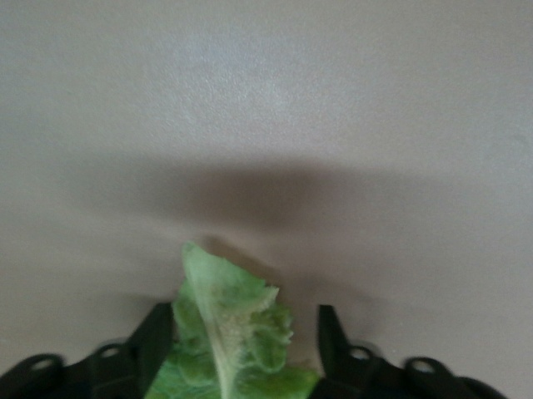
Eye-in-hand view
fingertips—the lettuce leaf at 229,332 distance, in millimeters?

Distance is 15 millimeters.

